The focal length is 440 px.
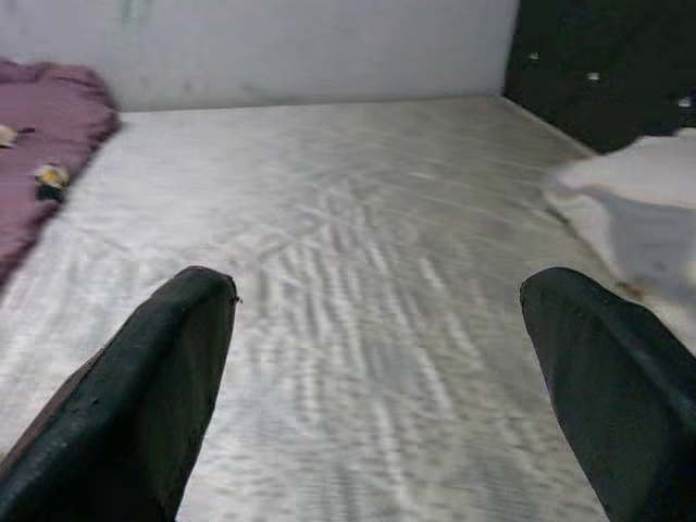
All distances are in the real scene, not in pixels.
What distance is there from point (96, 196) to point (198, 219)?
24.9cm

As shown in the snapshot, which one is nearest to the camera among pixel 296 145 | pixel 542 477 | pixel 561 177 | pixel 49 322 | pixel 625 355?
pixel 625 355

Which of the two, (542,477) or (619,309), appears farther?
(542,477)

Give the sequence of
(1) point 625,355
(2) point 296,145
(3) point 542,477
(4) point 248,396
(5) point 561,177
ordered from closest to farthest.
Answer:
(1) point 625,355 < (3) point 542,477 < (4) point 248,396 < (5) point 561,177 < (2) point 296,145

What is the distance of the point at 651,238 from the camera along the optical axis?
2.088 ft

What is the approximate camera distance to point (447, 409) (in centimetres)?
49.7

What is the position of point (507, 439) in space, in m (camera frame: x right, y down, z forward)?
(0.166, 0.193, 0.469)

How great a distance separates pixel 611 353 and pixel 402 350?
50.5 cm

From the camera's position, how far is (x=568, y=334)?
8.7 cm

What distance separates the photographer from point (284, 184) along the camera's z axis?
0.942 metres

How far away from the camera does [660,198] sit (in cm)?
64.9

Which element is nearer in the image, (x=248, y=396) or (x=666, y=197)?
(x=248, y=396)

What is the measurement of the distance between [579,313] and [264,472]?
427mm

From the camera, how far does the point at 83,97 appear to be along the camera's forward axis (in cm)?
116.5

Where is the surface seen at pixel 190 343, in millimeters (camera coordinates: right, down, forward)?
(-27, 15, 77)

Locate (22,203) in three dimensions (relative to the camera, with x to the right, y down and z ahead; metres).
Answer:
(-0.602, -0.097, 0.815)

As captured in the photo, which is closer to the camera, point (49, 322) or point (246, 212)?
point (49, 322)

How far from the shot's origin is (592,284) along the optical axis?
0.286 feet

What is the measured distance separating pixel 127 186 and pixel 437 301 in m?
0.692

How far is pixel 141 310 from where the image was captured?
0.246 ft

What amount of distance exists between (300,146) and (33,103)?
0.686 m

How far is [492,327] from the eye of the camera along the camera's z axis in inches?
23.82

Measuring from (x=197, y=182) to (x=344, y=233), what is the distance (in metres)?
0.371
